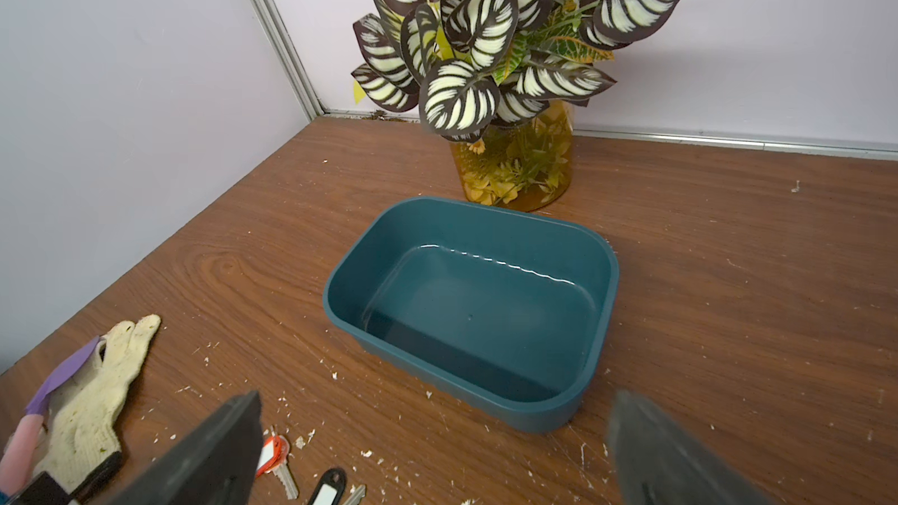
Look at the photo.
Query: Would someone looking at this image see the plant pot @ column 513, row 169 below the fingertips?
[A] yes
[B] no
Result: B
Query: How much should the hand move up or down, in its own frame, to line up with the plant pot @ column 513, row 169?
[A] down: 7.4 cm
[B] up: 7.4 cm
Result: A
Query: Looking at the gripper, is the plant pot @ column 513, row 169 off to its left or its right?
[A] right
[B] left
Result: A
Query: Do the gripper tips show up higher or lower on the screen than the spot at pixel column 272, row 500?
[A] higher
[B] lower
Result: A
